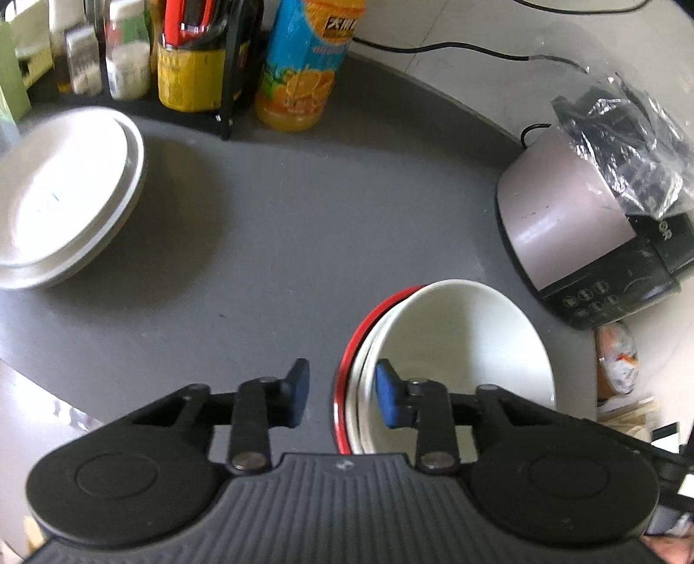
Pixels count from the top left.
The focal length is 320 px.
Prompt: what is the distance from camera to pixel 435,150 minus the distance to pixel 169,300
Options: 11 inches | 7 inches
Response: 7 inches

Prompt: how far between pixel 169,300 and pixel 553,362
Options: 17 inches | 9 inches
Response: 17 inches

Prompt: Measured from the camera, is pixel 553,362 farther than pixel 99,265?
Options: No | Yes
Response: Yes

Prompt: Is the distance from the camera to pixel 320,148 greater than the distance to pixel 232,343?
Options: No | Yes
Response: Yes

Prompt: What's the camera depth reading for pixel 206,67?
Options: 5 inches | 1 inch | 2 inches | 9 inches
Response: 9 inches

Prompt: Between pixel 435,150 and pixel 99,265, how far is it?
Options: 33 inches | 17 inches | 8 inches | 67 inches
Response: 17 inches

